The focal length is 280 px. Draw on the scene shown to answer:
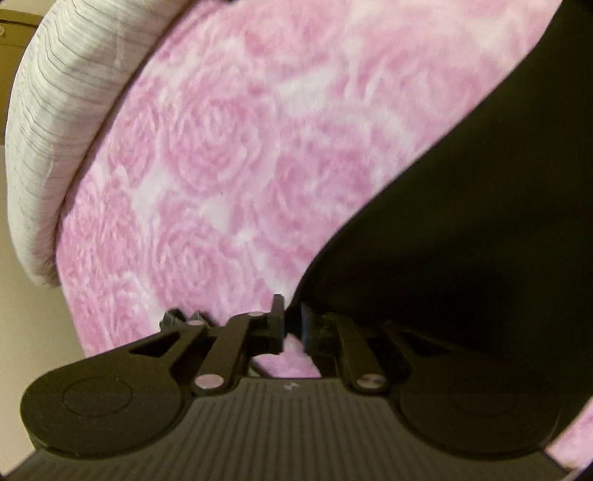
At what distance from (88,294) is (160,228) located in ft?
0.736

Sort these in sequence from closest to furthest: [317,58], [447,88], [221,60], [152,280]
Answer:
1. [447,88]
2. [317,58]
3. [221,60]
4. [152,280]

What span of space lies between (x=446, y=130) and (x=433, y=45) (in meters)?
0.064

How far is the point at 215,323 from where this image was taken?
0.725ft

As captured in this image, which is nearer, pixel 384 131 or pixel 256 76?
pixel 384 131

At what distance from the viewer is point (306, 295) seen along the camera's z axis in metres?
0.166

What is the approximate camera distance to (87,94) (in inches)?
9.22

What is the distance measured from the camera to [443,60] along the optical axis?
12.9 cm

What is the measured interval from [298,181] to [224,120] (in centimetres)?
8.9

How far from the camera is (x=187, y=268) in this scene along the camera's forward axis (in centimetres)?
23.1

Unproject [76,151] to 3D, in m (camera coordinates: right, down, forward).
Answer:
(-0.320, -0.133, 0.288)

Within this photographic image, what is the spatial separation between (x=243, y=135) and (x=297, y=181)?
0.200ft

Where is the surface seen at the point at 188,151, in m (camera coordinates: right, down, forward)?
(-0.098, -0.082, 0.224)

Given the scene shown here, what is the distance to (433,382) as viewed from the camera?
5.8 cm

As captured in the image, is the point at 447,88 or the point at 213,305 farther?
the point at 213,305

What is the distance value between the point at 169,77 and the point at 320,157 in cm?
20.7

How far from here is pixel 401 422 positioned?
0.047m

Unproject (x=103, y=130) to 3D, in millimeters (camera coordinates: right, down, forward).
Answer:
(-279, -163, 301)

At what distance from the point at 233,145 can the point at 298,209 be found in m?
0.077

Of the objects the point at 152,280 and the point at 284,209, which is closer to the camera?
the point at 284,209

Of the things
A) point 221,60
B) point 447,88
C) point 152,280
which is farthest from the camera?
point 152,280

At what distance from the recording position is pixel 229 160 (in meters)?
0.204

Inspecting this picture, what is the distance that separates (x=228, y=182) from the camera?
0.205m
